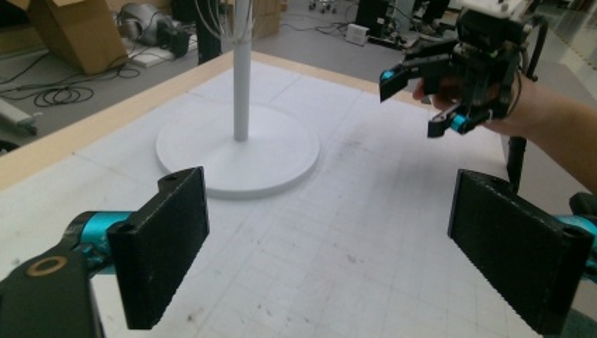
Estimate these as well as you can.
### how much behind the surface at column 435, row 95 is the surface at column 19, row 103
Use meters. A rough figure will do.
1.08 meters

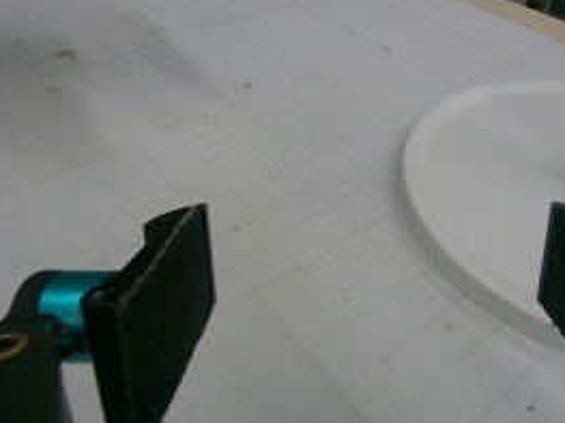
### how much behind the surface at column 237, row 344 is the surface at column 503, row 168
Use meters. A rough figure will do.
0.05 meters

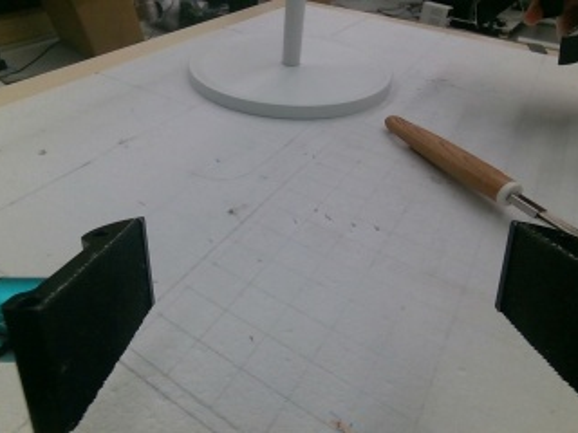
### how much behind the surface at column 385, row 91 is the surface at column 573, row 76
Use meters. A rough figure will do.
0.09 meters

